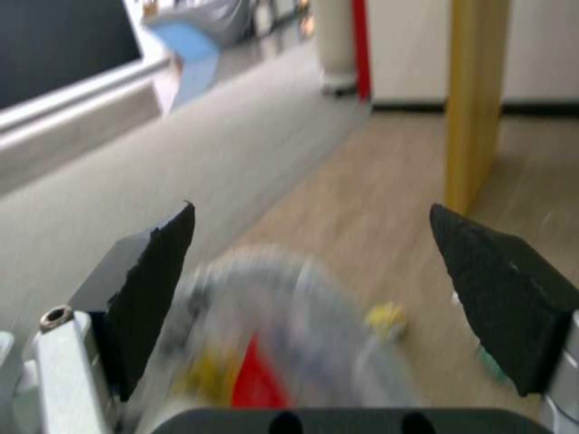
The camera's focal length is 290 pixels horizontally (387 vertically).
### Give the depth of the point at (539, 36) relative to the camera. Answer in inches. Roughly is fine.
about 37 in

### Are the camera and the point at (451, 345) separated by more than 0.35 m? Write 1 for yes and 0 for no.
1

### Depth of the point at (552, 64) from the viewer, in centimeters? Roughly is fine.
about 94 cm

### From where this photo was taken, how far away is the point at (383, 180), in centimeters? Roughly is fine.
about 99 cm

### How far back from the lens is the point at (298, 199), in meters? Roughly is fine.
about 1.05 m

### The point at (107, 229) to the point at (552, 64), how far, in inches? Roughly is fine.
about 69 in

